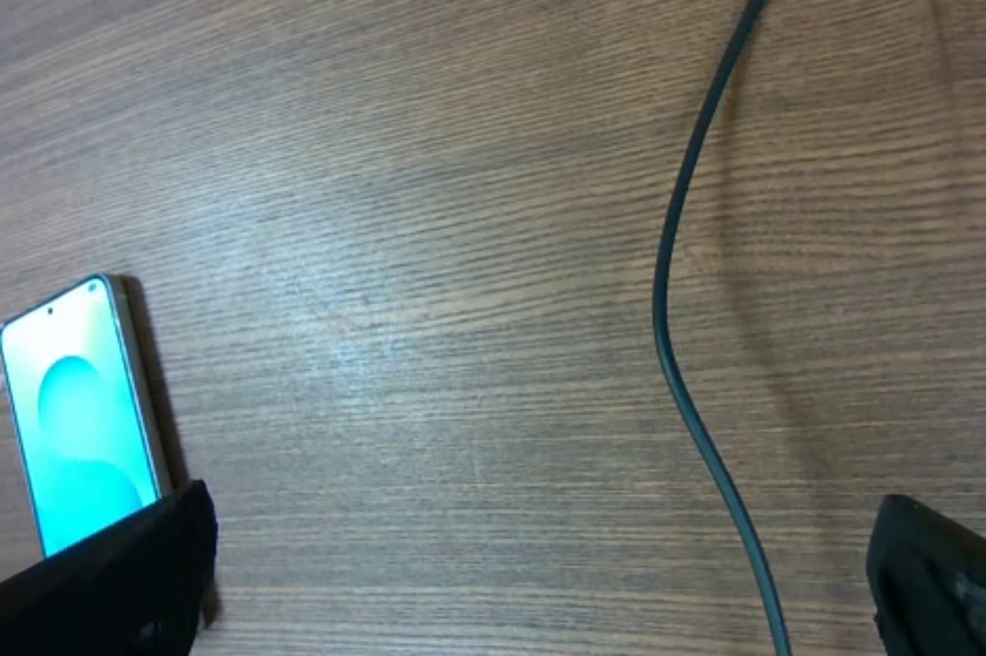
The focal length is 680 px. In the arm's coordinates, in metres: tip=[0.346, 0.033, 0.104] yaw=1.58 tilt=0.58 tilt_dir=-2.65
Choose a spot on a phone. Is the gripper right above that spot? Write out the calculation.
Phone: at (78, 416)
Where the gripper would land: (653, 423)
Error right in the image ≈ -0.223 m
Error up in the image ≈ -0.008 m
Image right, in the arm's axes = (cos(yaw), sin(yaw)) = (cos(1.58), sin(1.58)) = (-0.009, 1.000)
Image up, in the arm's axes = (-sin(yaw), cos(yaw)) = (-1.000, -0.009)
Move = error right * image right + error up * image up = -0.223 * (-0.009, 1.000) + (-0.008) * (-1.000, -0.009) = (0.010, -0.223) m
New position = tip + move = (0.346, 0.033) + (0.010, -0.223) = (0.356, -0.190) m
Length of the move = sqrt(0.010^2 + (-0.223)^2) = 0.223 m
Lined up (within 0.02 m)? 0.223 >= 0.02, so no
